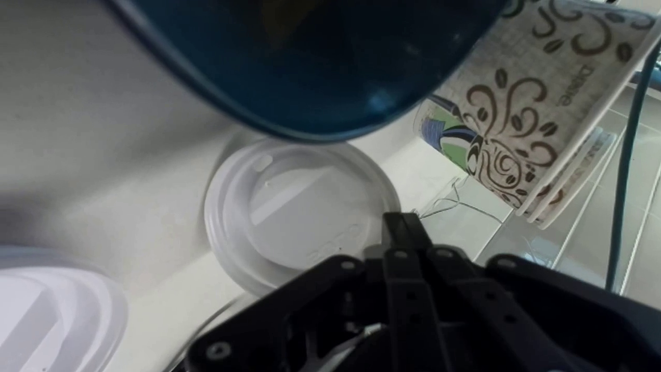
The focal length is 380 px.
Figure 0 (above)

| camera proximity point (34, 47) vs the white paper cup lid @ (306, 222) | Point (34, 47) |
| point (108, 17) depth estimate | 4.2 inches |
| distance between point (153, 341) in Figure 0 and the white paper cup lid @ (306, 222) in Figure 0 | 4.8 inches |
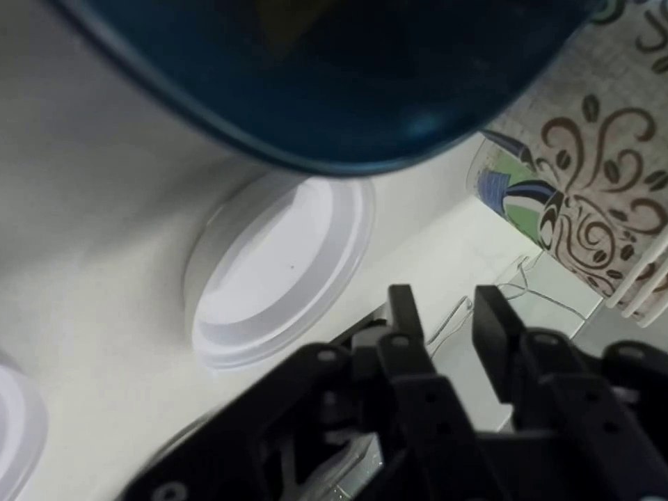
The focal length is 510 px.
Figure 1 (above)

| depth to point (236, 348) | 9.0 inches |
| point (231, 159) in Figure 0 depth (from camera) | 6.9 inches |
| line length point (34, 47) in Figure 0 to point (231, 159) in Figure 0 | 3.4 inches |
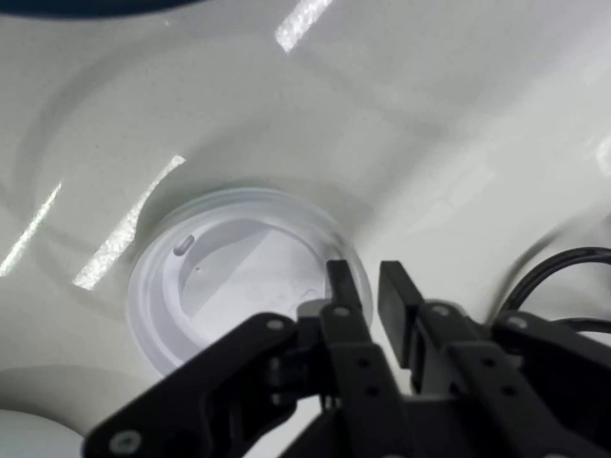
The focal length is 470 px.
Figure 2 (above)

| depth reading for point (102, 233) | 7.4 inches |
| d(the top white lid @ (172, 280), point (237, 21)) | 4.2 inches |
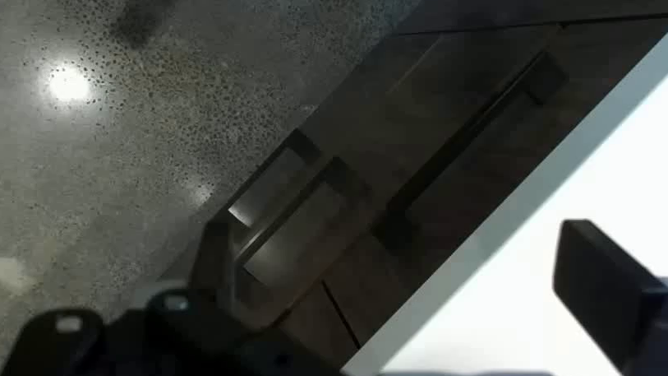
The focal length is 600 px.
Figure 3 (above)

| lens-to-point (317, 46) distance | 48.7 inches |
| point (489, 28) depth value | 31.0 inches |
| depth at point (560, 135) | 19.2 inches |
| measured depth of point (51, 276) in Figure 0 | 4.9 inches |
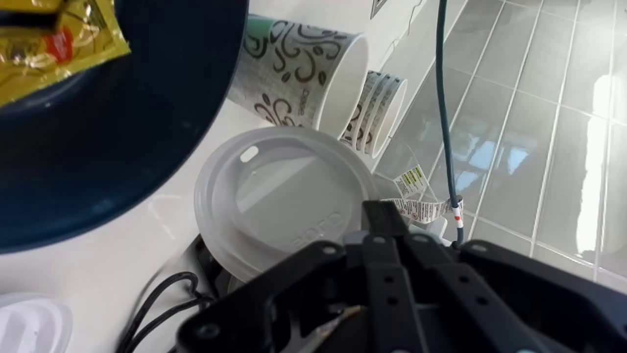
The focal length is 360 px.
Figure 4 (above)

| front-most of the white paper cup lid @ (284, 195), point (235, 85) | The white paper cup lid @ (284, 195) |
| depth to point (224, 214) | 6.9 inches |
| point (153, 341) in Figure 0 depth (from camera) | 8.7 inches |
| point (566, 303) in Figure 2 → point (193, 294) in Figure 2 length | 8.1 inches |
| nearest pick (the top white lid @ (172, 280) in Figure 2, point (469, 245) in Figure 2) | The top white lid @ (172, 280) in Figure 2 |
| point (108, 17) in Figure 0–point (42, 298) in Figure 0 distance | 3.8 inches |
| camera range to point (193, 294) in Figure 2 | 8.1 inches |
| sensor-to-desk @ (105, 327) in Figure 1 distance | 6.7 inches |
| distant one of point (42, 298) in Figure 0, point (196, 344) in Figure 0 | Point (42, 298) in Figure 0 |
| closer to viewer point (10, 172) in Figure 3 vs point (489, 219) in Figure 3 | Point (489, 219) in Figure 3 |
